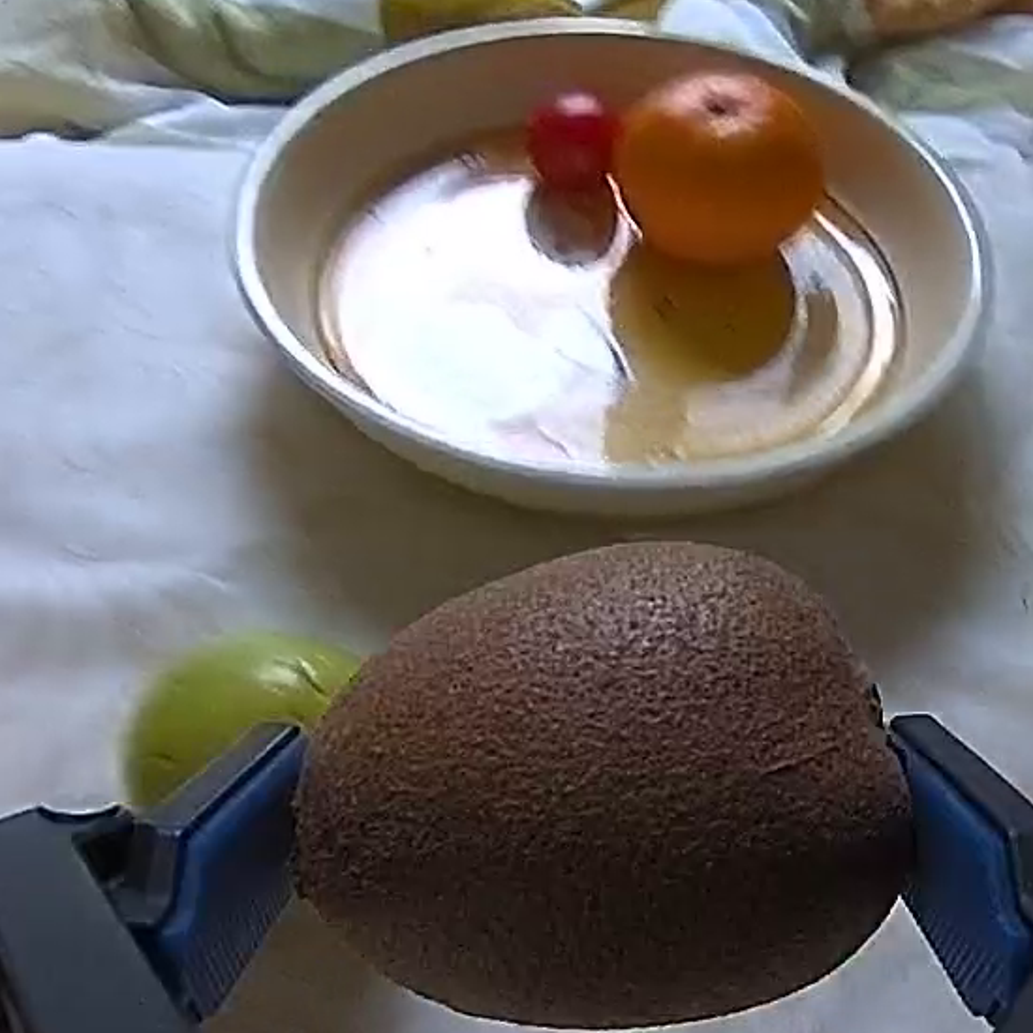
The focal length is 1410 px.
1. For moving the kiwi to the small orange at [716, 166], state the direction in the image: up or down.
up
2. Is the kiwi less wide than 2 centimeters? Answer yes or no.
no
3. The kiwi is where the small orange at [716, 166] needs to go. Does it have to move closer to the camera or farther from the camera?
closer
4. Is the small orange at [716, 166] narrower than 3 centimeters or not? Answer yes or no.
no
